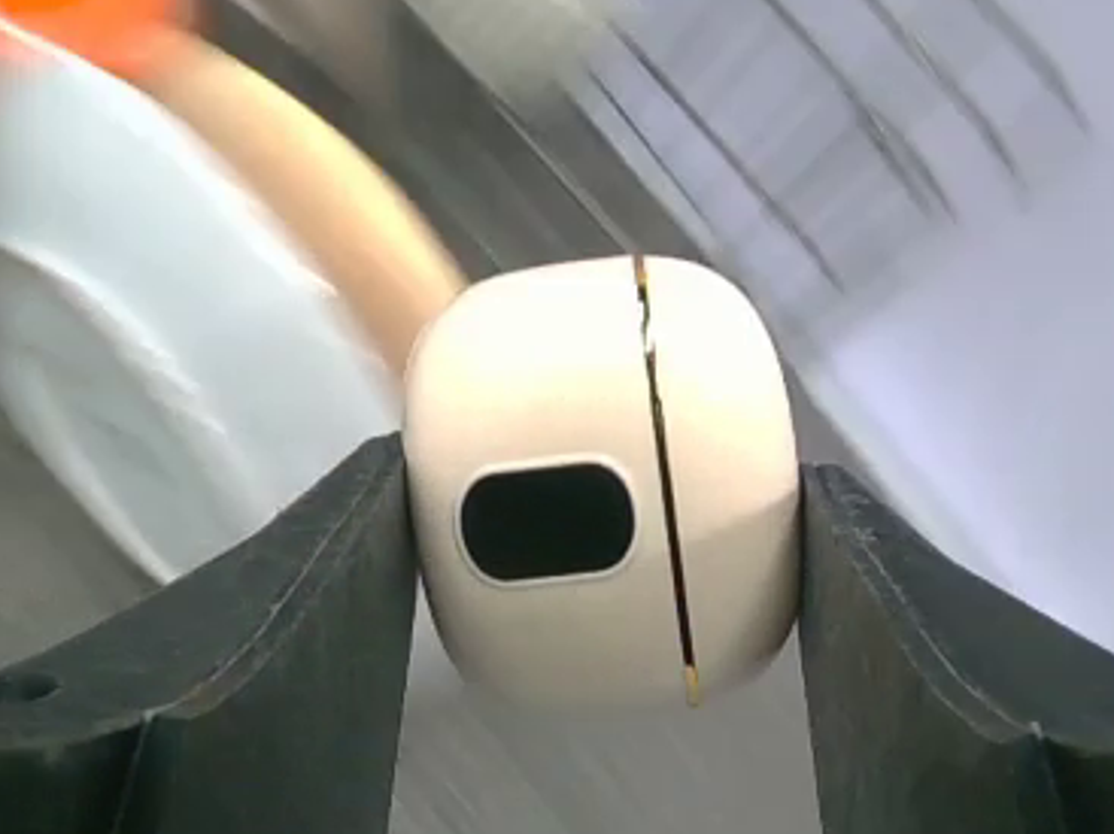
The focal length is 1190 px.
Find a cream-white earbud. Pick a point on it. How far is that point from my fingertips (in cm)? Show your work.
Where the fingertips would meet: at (607, 488), depth: about 14.9 cm
Cream-white earbud: at (596, 413), depth: about 12.6 cm
Forward = object depth - fingertip depth = 12.6 - 14.9 = -2.3 cm
Right of the fingertips: about -0.1 cm
Down from the fingertips: about -1.1 cm
Total distance = sqrt(forward^2 + right^2 + down^2) = sqrt((-2.3)^2 + (-0.1)^2 + (-1.1)^2) = 2.6 cm
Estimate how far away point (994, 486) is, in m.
0.65
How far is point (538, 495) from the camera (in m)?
0.13
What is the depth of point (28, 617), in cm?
43.5
